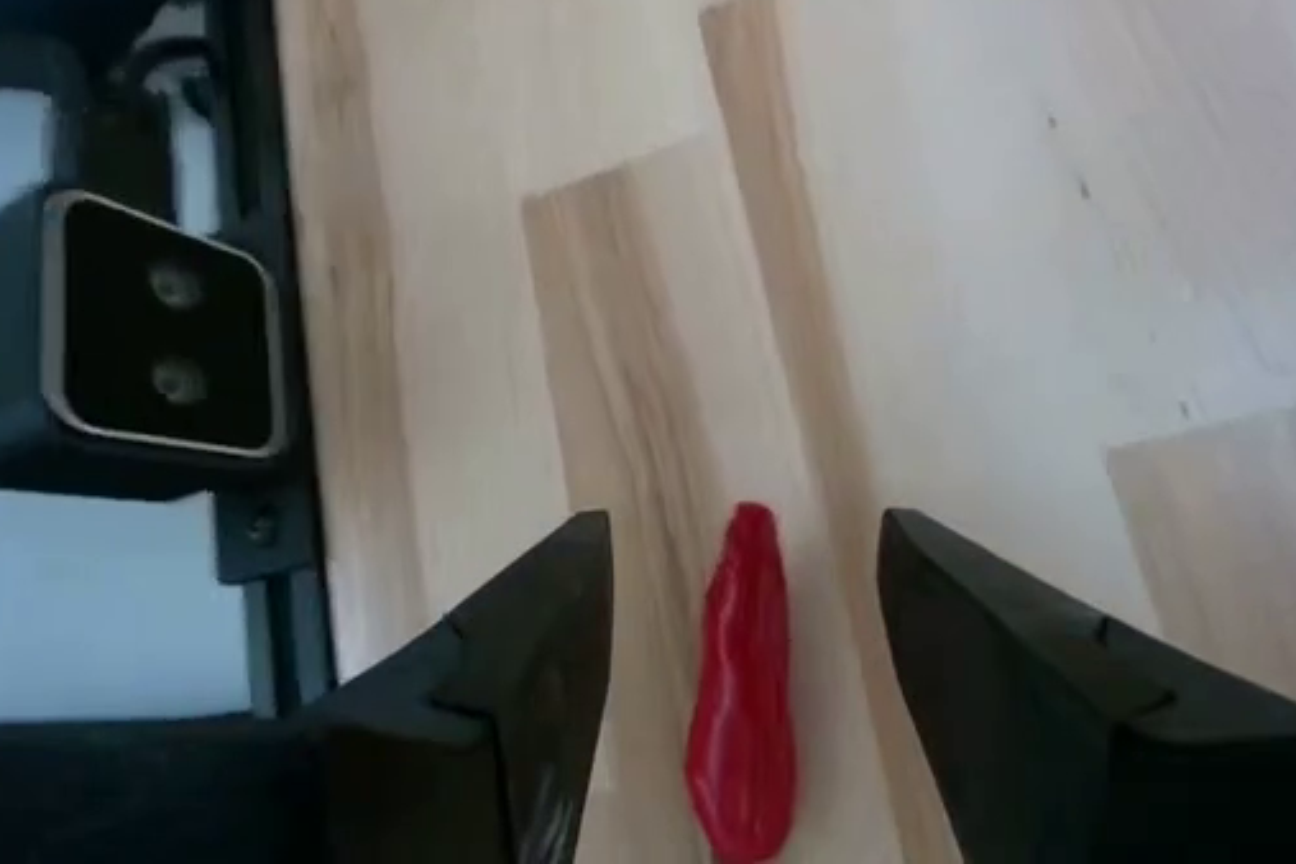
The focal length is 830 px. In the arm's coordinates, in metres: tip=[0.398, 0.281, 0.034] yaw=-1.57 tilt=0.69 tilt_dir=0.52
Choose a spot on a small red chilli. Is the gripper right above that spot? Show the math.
Small red chilli: at (732, 686)
Spot straight below the gripper: (796, 560)
Error right in the picture ≈ -0.009 m
Error up in the picture ≈ -0.019 m
Picture right, in the arm's axes = (cos(yaw), sin(yaw)) = (cos(-1.57), sin(-1.57)) = (0.001, -1.000)
Picture up, in the arm's axes = (-sin(yaw), cos(yaw)) = (1.000, 0.001)
Move = error right * picture right + error up * picture up = -0.009 * (0.001, -1.000) + (-0.019) * (1.000, 0.001) = (-0.019, 0.009) m
Target = tip + move = (0.398, 0.281) + (-0.019, 0.009) = (0.379, 0.290) m
Distance to move = sqrt((-0.019)^2 + 0.009^2) = 0.021 m
Lined up (within 0.02 m)? 0.021 >= 0.02, so no
